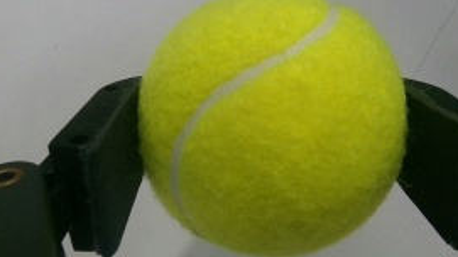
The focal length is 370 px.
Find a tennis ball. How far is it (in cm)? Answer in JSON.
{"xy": [271, 97], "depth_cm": 7.6}
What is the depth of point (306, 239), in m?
0.086
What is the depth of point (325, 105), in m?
0.077
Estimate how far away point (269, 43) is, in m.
0.078
